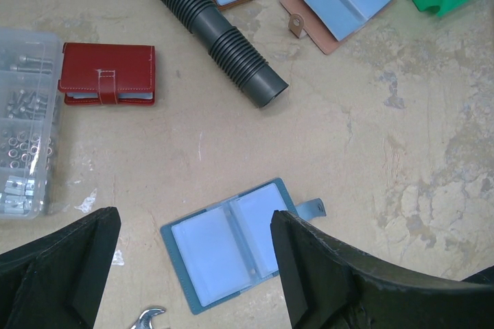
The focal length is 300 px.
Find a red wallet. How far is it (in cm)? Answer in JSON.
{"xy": [108, 75], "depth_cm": 33.0}
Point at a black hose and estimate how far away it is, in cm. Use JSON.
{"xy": [232, 53], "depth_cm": 34.9}
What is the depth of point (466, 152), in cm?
41.2
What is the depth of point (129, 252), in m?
0.333
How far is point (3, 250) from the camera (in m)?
0.317
